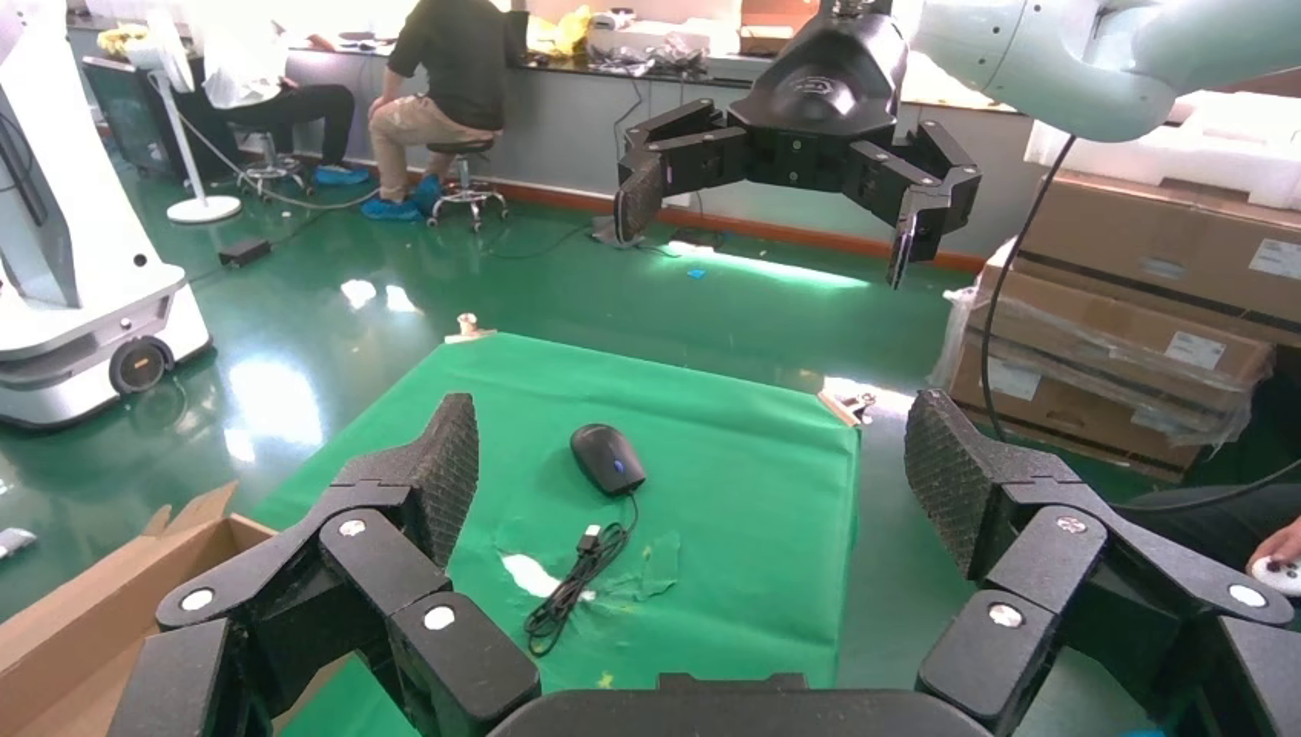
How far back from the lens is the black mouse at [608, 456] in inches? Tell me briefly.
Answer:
28 in or so.
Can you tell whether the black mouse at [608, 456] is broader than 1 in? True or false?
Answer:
True
